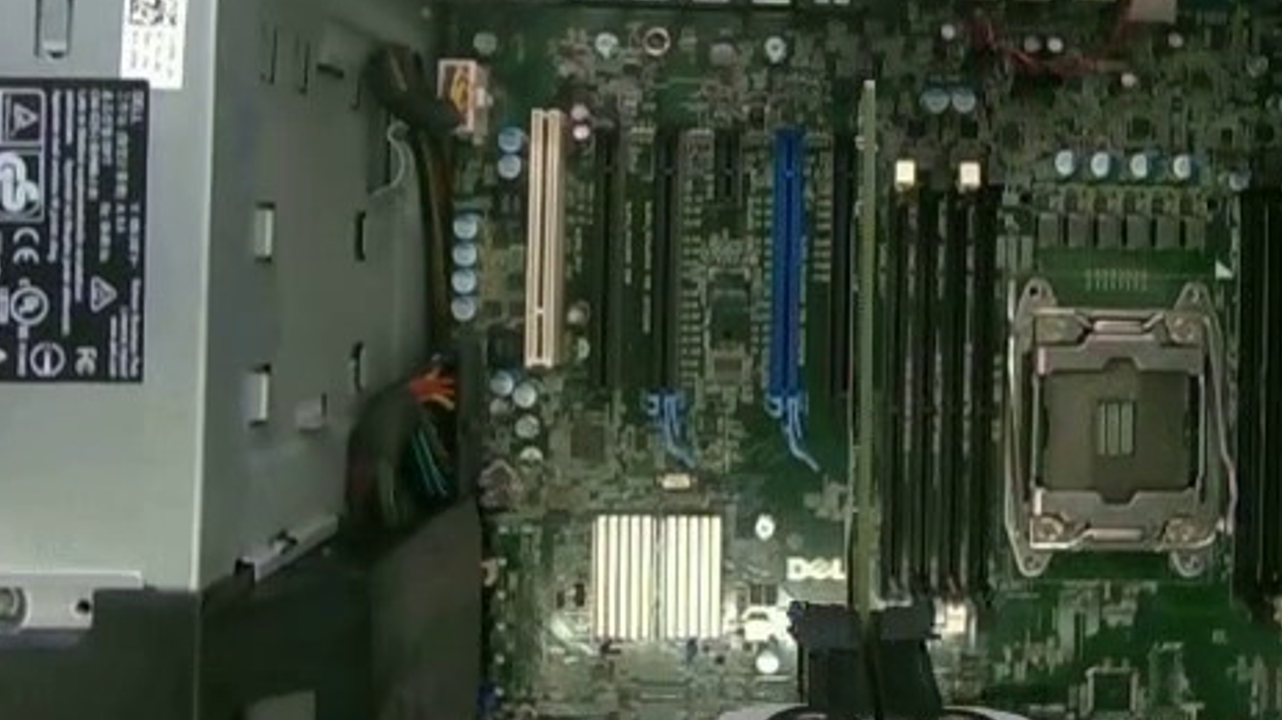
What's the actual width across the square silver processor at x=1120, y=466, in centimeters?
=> 7.7
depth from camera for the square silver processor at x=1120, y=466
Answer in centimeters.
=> 37.7
